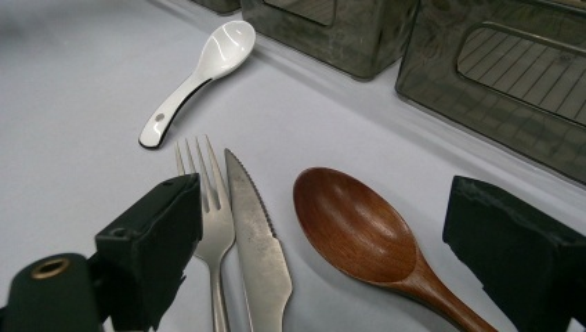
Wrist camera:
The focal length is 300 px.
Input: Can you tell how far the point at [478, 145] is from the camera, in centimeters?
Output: 18.0 cm
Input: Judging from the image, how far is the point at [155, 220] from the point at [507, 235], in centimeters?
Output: 7.9 cm
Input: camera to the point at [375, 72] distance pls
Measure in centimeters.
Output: 22.5 cm
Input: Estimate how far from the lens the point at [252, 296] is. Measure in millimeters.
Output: 127 mm
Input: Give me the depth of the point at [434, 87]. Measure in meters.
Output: 0.186 m
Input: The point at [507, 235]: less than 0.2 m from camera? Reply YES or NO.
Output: YES
